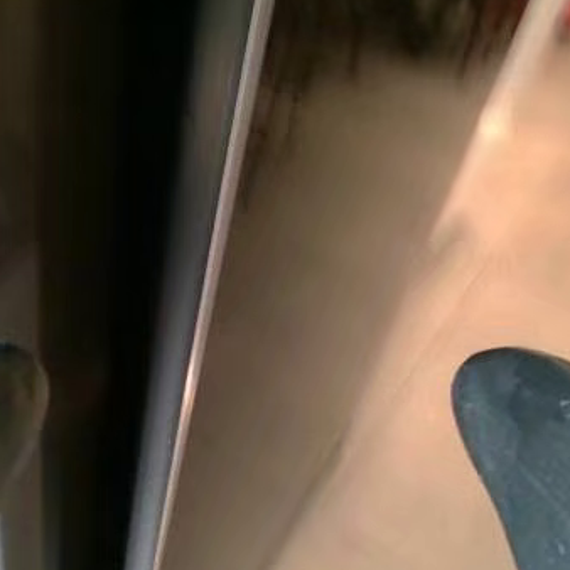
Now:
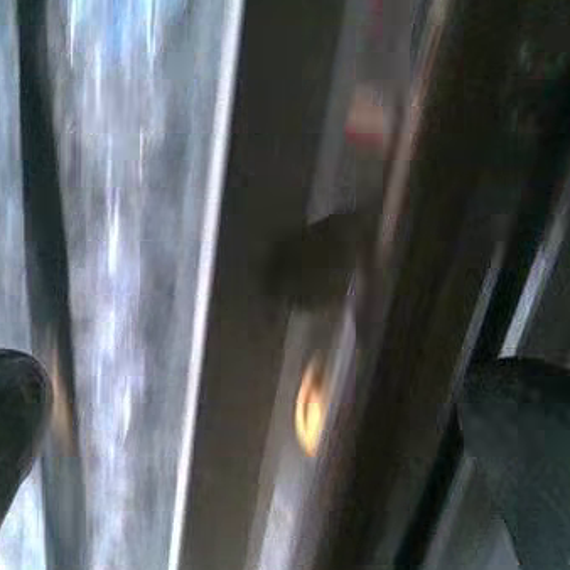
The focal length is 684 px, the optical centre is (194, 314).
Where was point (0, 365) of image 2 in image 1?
on the gripper
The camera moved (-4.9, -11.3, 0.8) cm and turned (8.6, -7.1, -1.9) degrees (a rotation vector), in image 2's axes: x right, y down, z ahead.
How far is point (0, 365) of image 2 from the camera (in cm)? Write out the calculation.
In image 1: it moves with the camera, so can't triangulate
Estimated depth ≈ 8.9 cm
